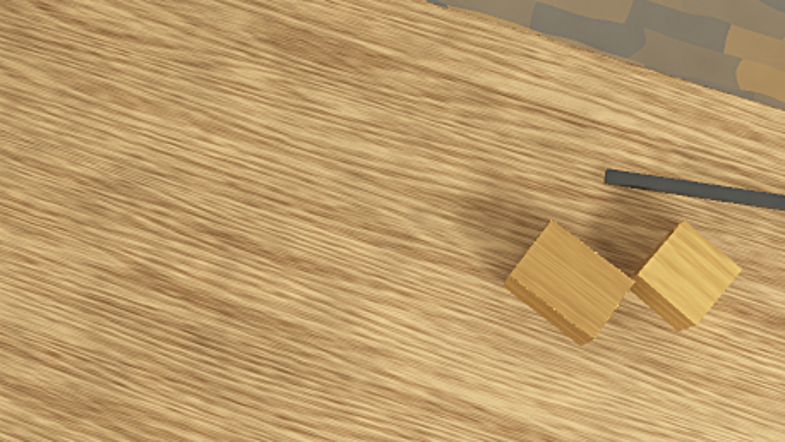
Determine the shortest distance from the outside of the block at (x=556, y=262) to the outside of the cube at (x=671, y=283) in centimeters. approximately 0.7 cm
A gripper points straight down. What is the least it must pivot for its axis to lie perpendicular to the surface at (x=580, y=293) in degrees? approximately 0 deg
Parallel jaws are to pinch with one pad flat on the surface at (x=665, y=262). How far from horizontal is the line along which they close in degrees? approximately 89 deg
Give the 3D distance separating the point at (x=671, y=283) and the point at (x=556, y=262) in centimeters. approximately 8.6 cm
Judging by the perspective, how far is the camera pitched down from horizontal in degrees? approximately 78 deg
